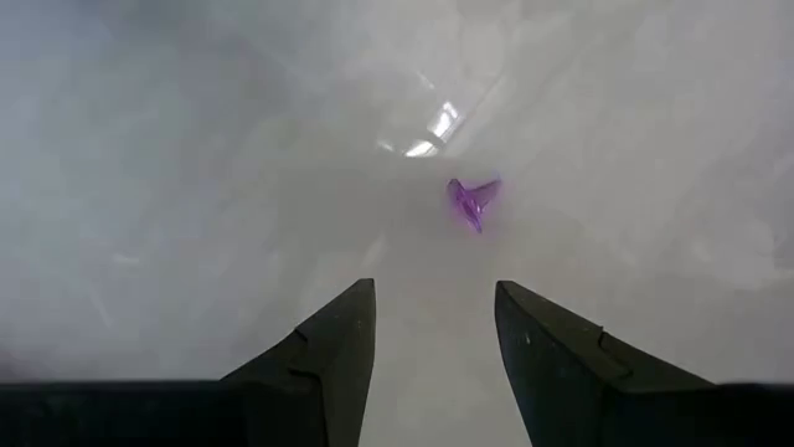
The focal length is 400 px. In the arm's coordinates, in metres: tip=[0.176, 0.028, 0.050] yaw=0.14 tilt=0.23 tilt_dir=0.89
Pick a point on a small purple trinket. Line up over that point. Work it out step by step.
Small purple trinket: at (469, 199)
Where the gripper would land: (401, 247)
Offset right in the image ~ 0.028 m
Offset up in the image ~ 0.019 m
Image right, in the arm's axes = (cos(yaw), sin(yaw)) = (cos(0.14), sin(0.14)) = (0.990, 0.140)
Image up, in the arm's axes = (-sin(yaw), cos(yaw)) = (-0.140, 0.990)
Move = offset right * image right + offset up * image up = 0.028 * (0.990, 0.140) + 0.019 * (-0.140, 0.990) = (0.025, 0.023) m
Target = tip + move = (0.176, 0.028) + (0.025, 0.023) = (0.201, 0.051) m
Distance to move = sqrt(0.025**2 + 0.023**2) = 0.034 m
Lined up before moving (within 0.02 m)? 0.034 >= 0.02, so no
